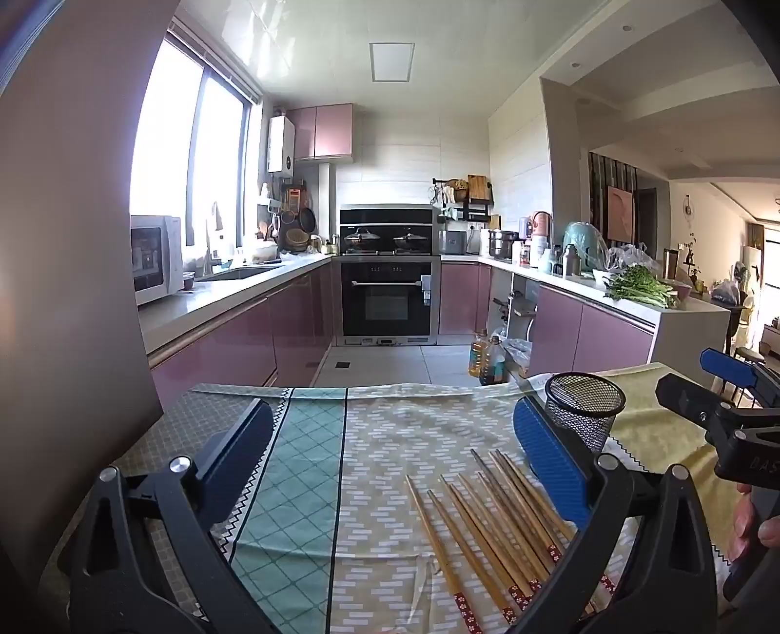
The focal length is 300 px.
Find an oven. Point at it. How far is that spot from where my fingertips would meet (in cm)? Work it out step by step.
Where the fingertips would meet: at (392, 394), depth ≈ 13.1 cm
Oven: at (388, 293), depth ≈ 244.4 cm
Forward = object depth - fingertip depth = 244.4 - 13.1 = 231.3 cm
Right of the fingertips ≈ -3.5 cm
Down from the fingertips ≈ -21.8 cm
Total distance = sqrt(forward^2 + right^2 + down^2) = sqrt(231.3^2 + (-3.5)^2 + (-21.8)^2) = 232.4 cm
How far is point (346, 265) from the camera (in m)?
2.369
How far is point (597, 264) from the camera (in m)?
1.456
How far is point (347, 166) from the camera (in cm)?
264.8
